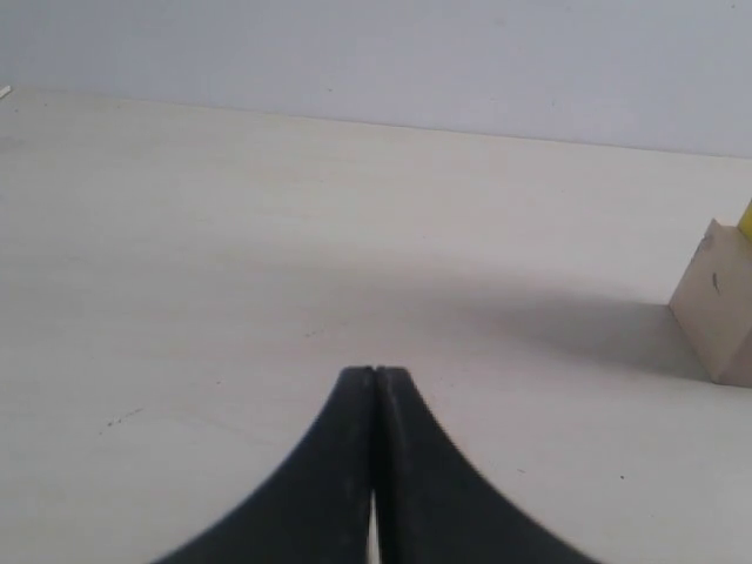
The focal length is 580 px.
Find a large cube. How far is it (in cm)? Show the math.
Position in the image: (717, 308)
Edges: (710, 223), (710, 377)
Size in the image = 377 - 223 = 154 px
Actual size: about 10.5 cm
Depth = focal length * actual size / size in the image = 580 * 10.5 / 154 = 39.5 cm
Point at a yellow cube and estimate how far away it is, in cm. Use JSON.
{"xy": [745, 220], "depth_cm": 38.4}
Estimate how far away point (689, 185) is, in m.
0.62
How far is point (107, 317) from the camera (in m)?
0.38
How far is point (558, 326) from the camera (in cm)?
41.3
